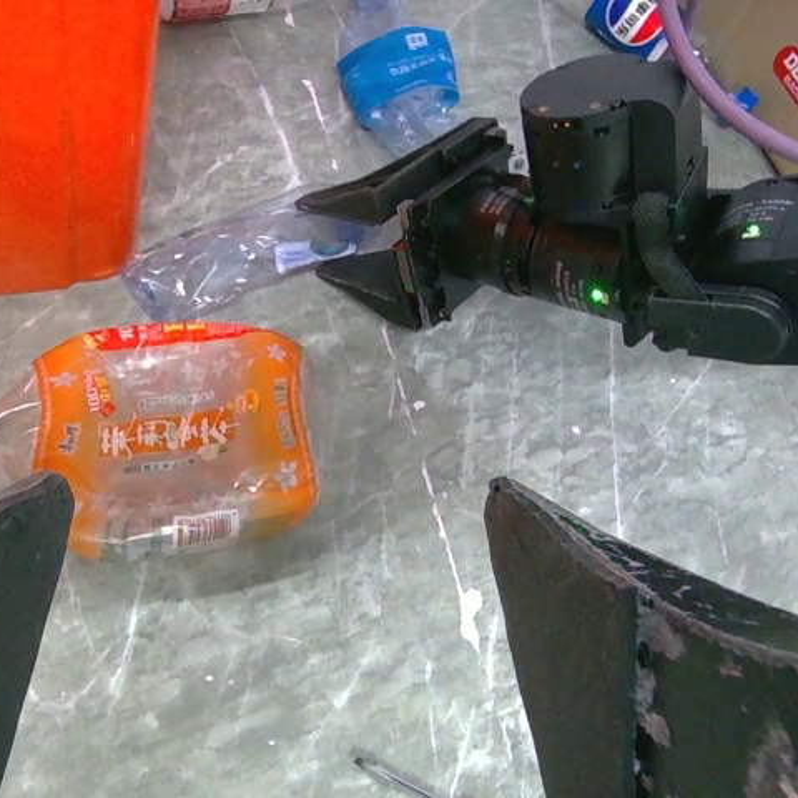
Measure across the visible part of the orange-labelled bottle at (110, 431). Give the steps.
Actual size: about 11.8 cm
Edge pixels: (99, 330), (124, 556)
Size in pixels = sqrt((124 - 99)^2 + (556 - 330)^2) = 227 px
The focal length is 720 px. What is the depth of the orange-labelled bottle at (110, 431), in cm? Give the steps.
Distance = focal length * actual size / size in pixels = 720 * 11.8 / 227 = 37.4 cm
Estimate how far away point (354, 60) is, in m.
0.554
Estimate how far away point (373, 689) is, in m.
0.382
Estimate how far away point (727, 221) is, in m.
0.320
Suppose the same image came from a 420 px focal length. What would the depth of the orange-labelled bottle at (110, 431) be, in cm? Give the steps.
Distance = focal length * actual size / size in pixels = 420 * 11.8 / 227 = 21.8 cm
